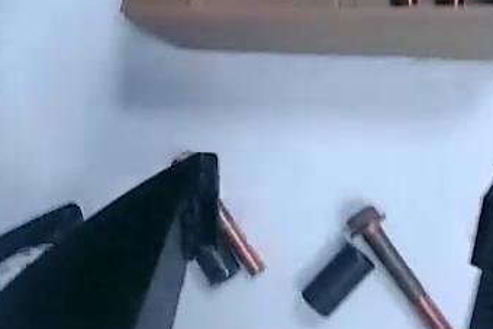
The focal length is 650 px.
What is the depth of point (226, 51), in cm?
36.2
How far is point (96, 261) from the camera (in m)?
0.102
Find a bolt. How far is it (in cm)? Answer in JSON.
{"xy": [403, 283], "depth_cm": 29.6}
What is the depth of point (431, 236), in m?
0.305
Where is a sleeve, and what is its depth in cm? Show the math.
Pixel: (331, 283)
Edges: (312, 308), (362, 252)
Span in pixels = √((362 − 312)² + (308 − 252)²) = 75 px
Actual span ≈ 3.6 cm
Distance = focal length × actual span / span in pixels = 650 × 3.6 / 75 = 31.2 cm
